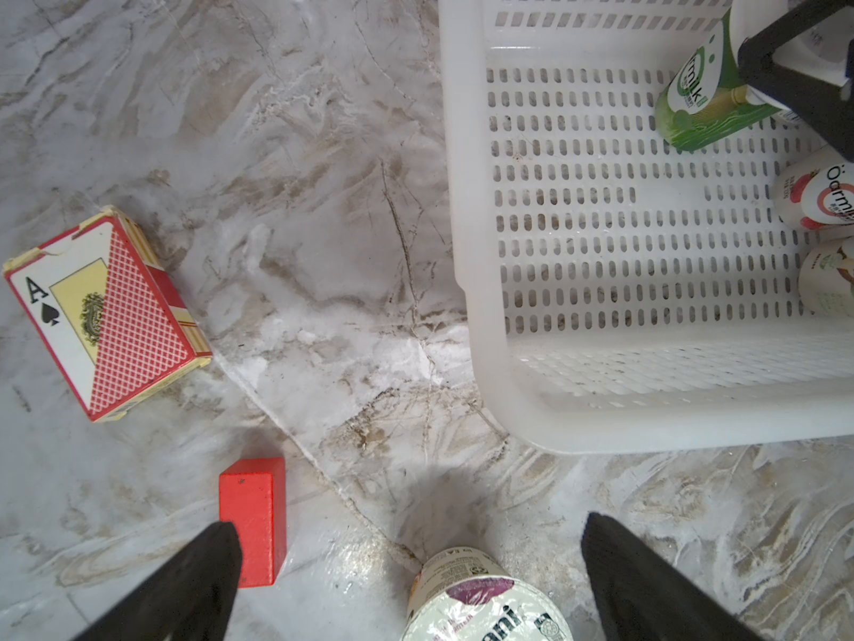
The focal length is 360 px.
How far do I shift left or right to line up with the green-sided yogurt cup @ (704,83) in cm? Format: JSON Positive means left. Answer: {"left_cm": -16.5}
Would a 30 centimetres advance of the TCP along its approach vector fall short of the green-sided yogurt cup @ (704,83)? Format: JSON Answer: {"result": false}
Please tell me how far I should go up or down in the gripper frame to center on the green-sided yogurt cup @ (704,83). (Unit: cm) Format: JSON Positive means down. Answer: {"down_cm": -11.5}
